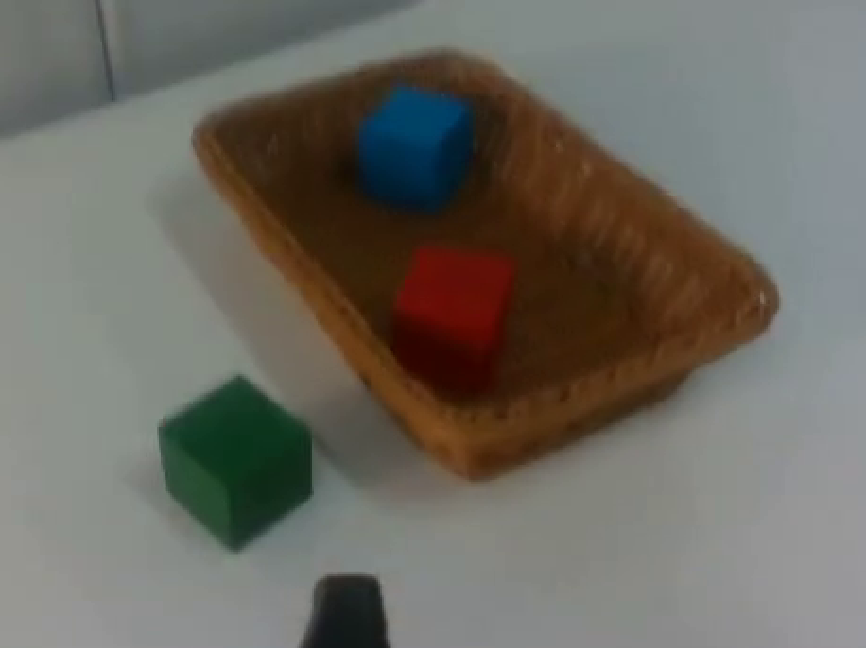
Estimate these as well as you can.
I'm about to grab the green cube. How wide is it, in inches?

2.7

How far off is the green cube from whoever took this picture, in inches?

19.6

